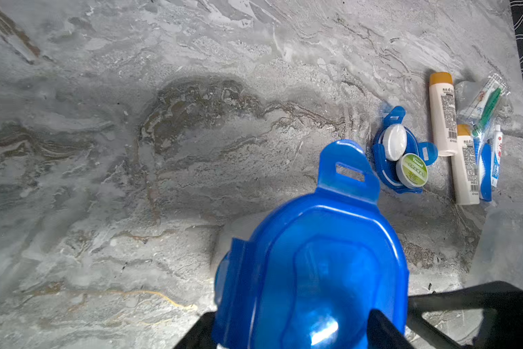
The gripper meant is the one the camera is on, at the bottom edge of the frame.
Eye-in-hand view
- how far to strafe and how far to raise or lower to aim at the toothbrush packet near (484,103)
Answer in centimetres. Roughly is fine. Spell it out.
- Thirty centimetres to the right; five centimetres up
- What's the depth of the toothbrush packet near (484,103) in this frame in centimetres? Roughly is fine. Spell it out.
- Thirty-six centimetres
